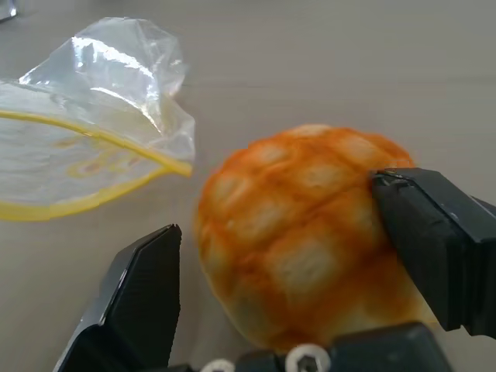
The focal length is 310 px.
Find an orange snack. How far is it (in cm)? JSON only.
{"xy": [301, 232], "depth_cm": 8.6}
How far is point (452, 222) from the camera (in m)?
0.06
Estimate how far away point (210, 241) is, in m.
0.10
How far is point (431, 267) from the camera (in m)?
0.07
